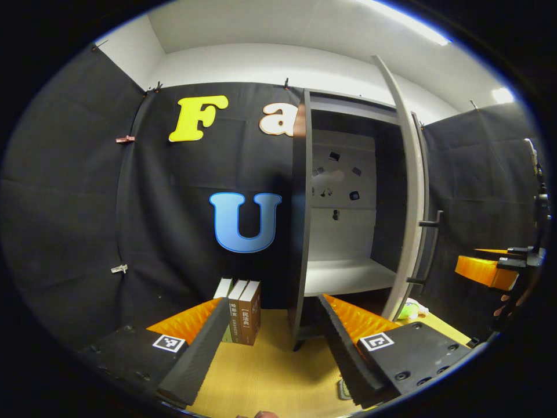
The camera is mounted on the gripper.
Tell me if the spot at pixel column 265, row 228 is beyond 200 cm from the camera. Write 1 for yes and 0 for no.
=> 0
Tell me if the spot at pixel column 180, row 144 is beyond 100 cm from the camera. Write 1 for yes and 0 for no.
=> 0
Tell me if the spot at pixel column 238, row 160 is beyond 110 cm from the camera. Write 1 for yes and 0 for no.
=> 0
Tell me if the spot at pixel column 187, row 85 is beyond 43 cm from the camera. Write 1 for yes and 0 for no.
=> 1
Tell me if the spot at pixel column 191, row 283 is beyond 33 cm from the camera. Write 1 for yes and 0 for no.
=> 1
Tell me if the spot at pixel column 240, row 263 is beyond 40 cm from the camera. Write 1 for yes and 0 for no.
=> 1
